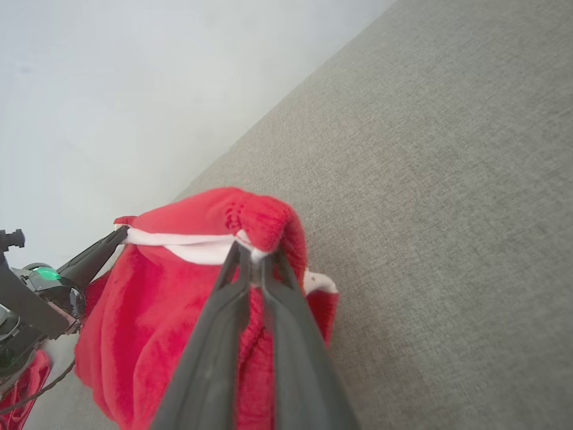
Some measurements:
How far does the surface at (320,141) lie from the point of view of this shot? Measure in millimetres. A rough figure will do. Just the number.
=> 201
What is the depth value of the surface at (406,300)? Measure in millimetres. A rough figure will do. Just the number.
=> 119
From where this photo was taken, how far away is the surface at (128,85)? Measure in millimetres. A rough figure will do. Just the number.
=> 408
